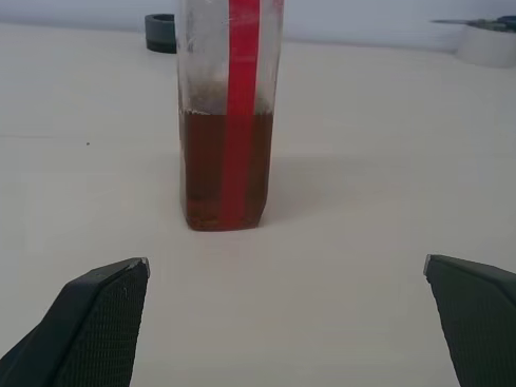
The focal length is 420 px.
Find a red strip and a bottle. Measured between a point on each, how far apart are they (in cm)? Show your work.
Red strip: at (237, 169), depth ≈ 19.8 cm
Bottle: at (228, 21), depth ≈ 16.5 cm
Gap across the image ≈ 5.4 cm
Depth gap = 19.8 − 16.5 = 3.3 cm
Distance = √(gap across the image² + depth gap²) = √(5.4² + 3.3²) = 6.3 cm
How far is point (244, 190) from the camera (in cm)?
20.3
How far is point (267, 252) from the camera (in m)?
0.192
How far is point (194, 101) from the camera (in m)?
0.182
